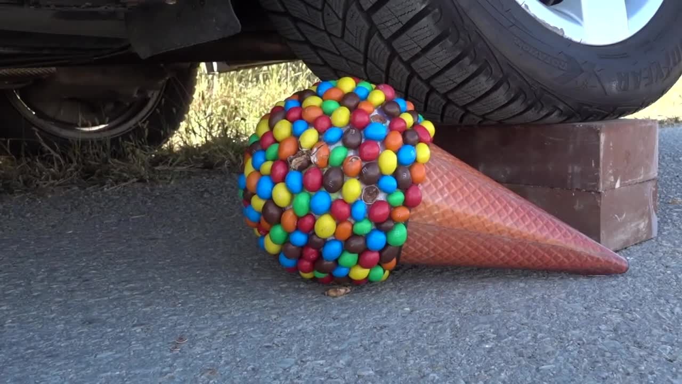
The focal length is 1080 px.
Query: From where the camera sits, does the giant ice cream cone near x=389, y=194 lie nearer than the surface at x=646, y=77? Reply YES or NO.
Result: YES
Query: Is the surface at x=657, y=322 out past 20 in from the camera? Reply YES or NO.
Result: YES
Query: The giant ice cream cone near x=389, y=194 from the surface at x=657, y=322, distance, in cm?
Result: 20.9 cm
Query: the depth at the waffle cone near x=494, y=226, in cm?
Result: 83.3 cm
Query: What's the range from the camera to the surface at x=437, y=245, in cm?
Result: 82.6 cm
